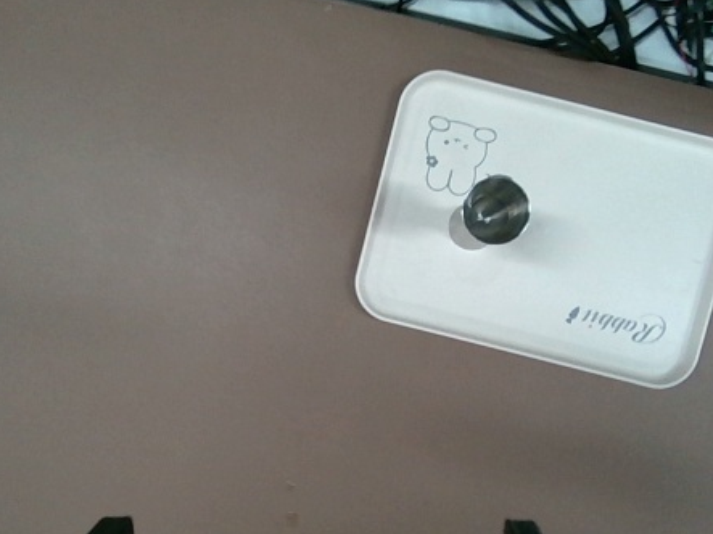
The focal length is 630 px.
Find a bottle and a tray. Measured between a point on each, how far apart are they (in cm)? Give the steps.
Bottle: pixel (494, 208), depth ≈ 43.1 cm
Tray: pixel (610, 219), depth ≈ 54.4 cm
Gap in the image plane ≈ 12.7 cm
Depth gap = 54.4 − 43.1 = 11.3 cm
Total distance = √(gap in the image plane² + depth gap²) = √(12.7² + 11.3²) = 17.0 cm
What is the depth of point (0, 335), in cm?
56.1
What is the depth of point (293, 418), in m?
0.563
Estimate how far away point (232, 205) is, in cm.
55.1
